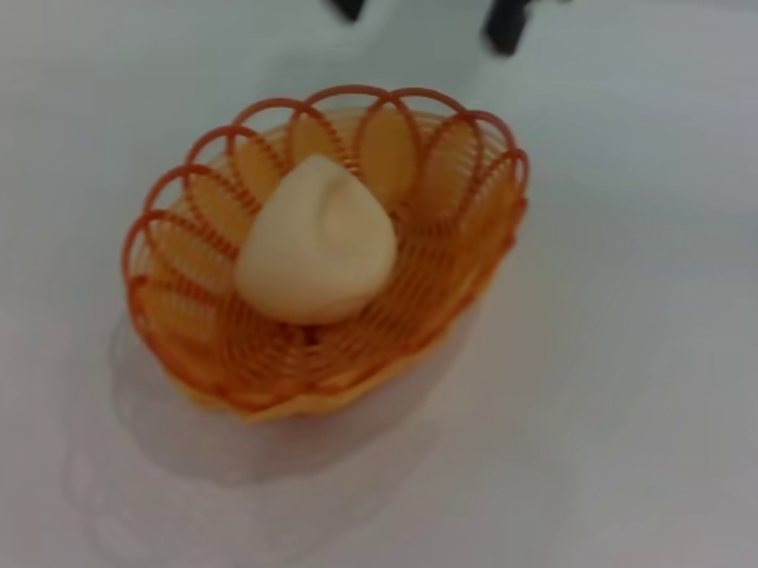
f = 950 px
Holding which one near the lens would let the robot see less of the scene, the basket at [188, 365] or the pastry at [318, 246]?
the basket
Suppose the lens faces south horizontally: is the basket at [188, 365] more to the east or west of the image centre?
east
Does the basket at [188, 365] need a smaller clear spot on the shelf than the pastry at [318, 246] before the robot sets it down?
no
